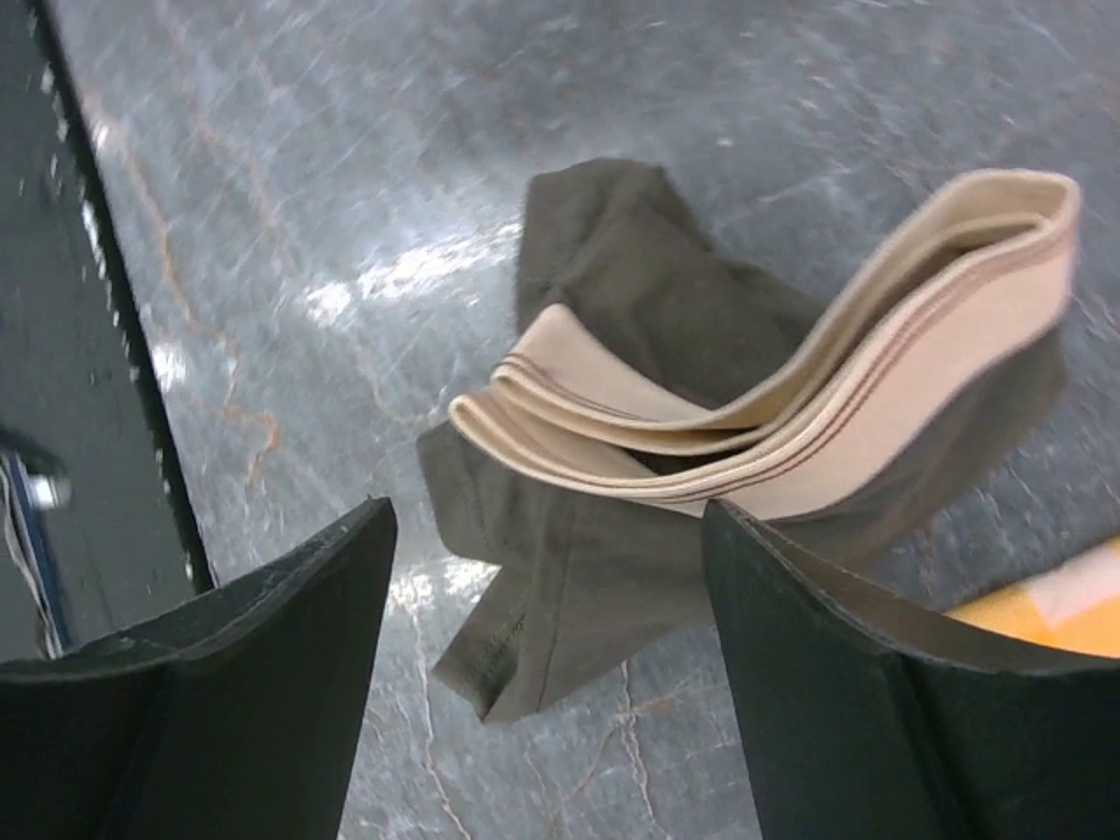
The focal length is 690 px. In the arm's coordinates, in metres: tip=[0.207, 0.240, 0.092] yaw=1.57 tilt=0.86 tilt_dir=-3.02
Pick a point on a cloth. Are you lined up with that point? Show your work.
Cloth: pixel (601, 576)
Where the gripper would land if it went straight down: (574, 491)
Gap right in the image: about 0.007 m
Gap up in the image: about -0.026 m
Image right, in the arm's axes = (cos(yaw), sin(yaw)) = (cos(1.57), sin(1.57)) = (0.001, 1.000)
Image up, in the arm's axes = (-sin(yaw), cos(yaw)) = (-1.000, 0.001)
Move = gap right * image right + gap up * image up = 0.007 * (0.001, 1.000) + (-0.026) * (-1.000, 0.001) = (0.026, 0.007) m
New position = tip + move = (0.207, 0.240) + (0.026, 0.007) = (0.233, 0.247) m
Length of the move = sqrt(0.026^2 + 0.007^2) = 0.027 m
Lined up (within 0.02 m)? 0.027 >= 0.02, so no
